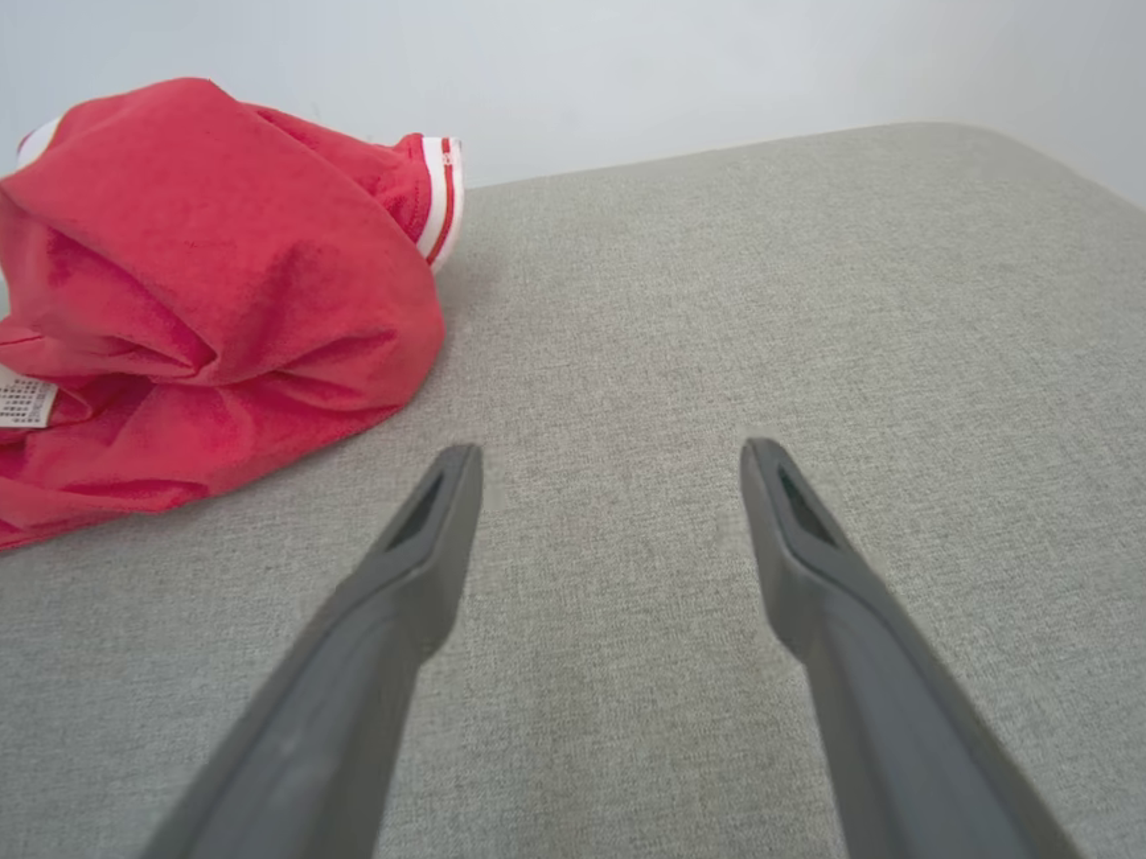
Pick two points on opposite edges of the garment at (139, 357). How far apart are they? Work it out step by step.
True span ≈ 13.9 cm
Edges: (77, 104), (176, 506)
Span in pixels = √((176 - 77)² + (506 - 104)²) = 414 px
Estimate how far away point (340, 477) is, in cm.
24.0
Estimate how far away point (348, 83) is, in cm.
54.9
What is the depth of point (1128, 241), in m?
0.33
